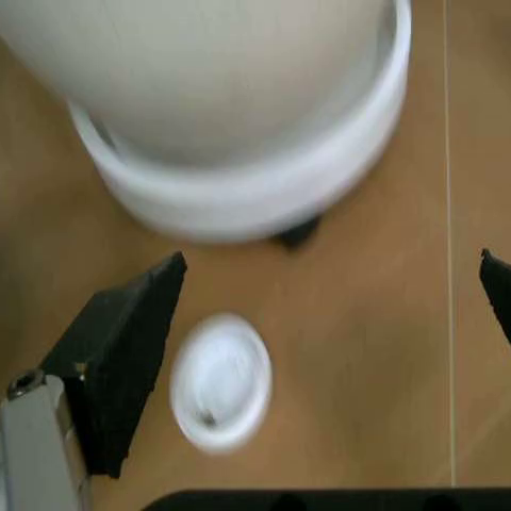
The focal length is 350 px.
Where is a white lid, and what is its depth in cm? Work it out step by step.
Position in the image: (220, 380)
Endpoints: (170, 383), (272, 383)
Span in pixels = 272 − 170 = 102 px
Real span ≈ 9.9 cm
Depth = focal length × real span / span in pixels = 350 × 9.9 / 102 = 34.0 cm
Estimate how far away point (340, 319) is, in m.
0.36
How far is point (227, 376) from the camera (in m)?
0.33
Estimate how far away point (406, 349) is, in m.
0.34
